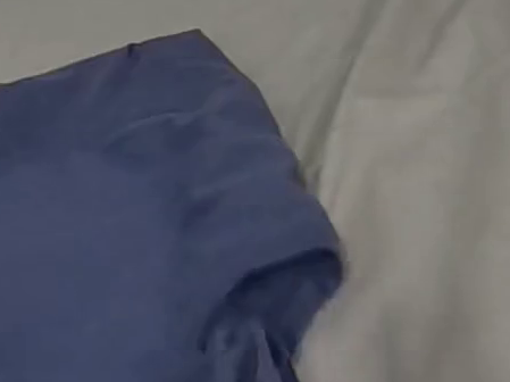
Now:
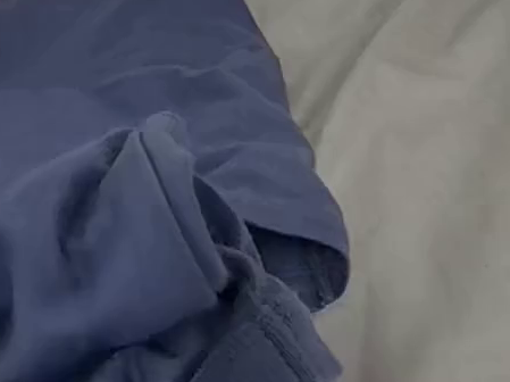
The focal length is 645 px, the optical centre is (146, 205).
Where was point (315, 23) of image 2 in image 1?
[295, 74]
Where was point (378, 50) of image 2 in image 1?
[358, 83]
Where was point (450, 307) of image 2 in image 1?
[463, 312]
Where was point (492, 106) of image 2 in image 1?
[474, 110]
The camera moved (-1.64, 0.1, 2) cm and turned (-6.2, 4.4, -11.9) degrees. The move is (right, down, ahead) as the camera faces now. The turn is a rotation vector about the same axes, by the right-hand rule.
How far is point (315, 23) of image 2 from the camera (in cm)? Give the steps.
Same point in image 1: (295, 74)
Lens distortion: too large to triangulate
Depth ≈ 35.0 cm
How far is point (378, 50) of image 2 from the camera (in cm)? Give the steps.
Same point in image 1: (358, 83)
Lens distortion: too large to triangulate
Depth ≈ 31.9 cm
